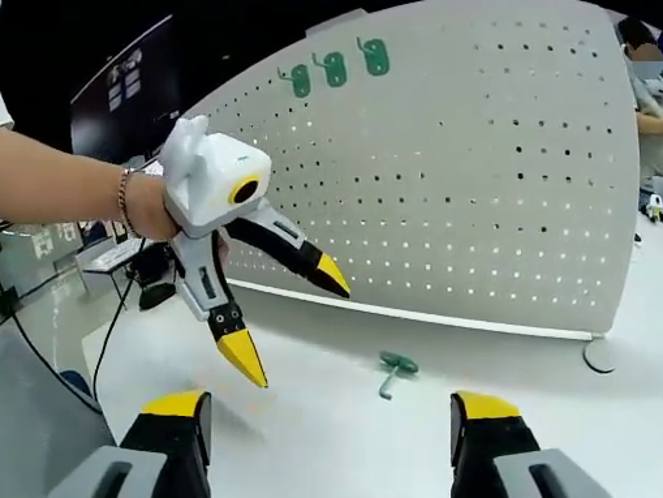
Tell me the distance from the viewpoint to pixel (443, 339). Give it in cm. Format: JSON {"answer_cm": 29}
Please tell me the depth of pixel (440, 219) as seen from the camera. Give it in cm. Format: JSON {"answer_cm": 28}
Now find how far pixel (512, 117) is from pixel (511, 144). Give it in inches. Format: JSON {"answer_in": 1}
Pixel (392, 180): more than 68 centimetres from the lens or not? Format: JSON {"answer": false}
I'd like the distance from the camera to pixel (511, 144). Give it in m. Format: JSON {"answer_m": 0.21}
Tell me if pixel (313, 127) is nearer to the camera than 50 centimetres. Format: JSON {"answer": true}
